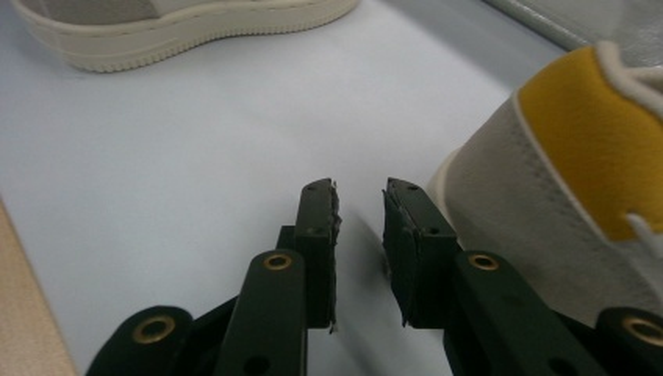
Operator: i need the depth for point (143, 58)
Robot: 146mm
Operator: i need the depth for point (247, 124)
Robot: 140mm
Operator: i need the depth for point (601, 207)
Robot: 63mm
Operator: i need the depth for point (372, 184)
Robot: 130mm
Operator: i need the depth for point (280, 54)
Robot: 166mm
Operator: i need the depth for point (119, 359)
Robot: 50mm
Operator: How much distance separates the camera from point (208, 155)?
Robot: 129mm
